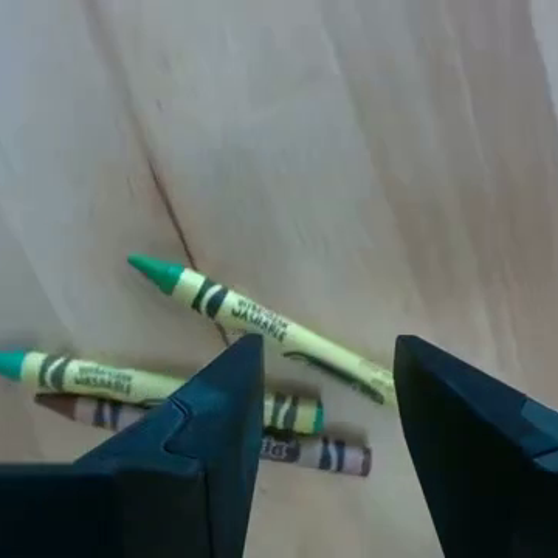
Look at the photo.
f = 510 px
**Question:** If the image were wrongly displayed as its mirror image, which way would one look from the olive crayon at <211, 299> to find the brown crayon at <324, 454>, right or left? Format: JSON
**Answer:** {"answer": "left"}

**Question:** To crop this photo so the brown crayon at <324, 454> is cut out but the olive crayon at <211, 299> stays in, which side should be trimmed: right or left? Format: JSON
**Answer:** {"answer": "right"}

